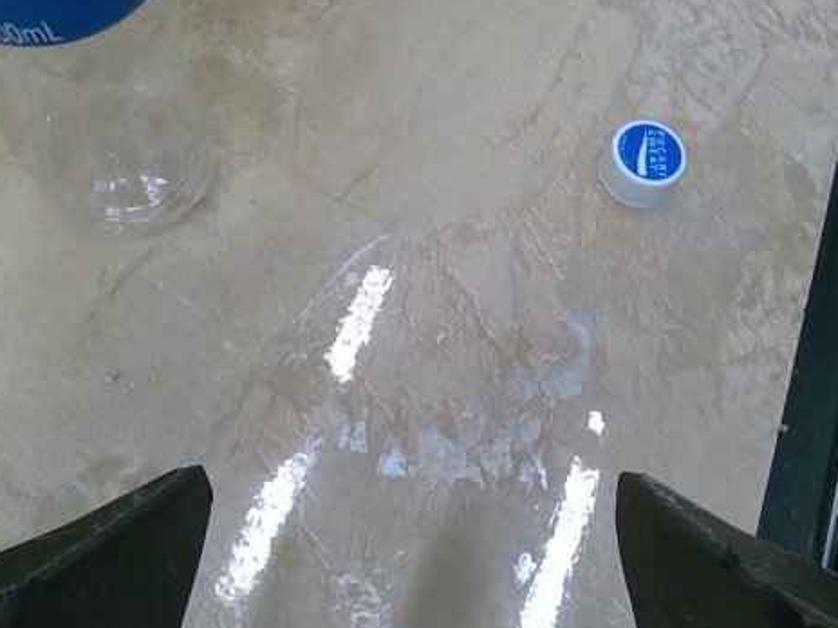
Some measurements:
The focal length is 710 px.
Operator: If I put my fingers on the left side of the white-sided bottle cap at pixel x=643, y=159, from the camera's view, are they between the white-sided bottle cap at pixel x=643, y=159 and the labelled bottle at pixel x=65, y=15?
Robot: yes
Operator: For a person facing the camera, which one is on their right, the labelled bottle at pixel x=65, y=15 or the white-sided bottle cap at pixel x=643, y=159?
Robot: the labelled bottle
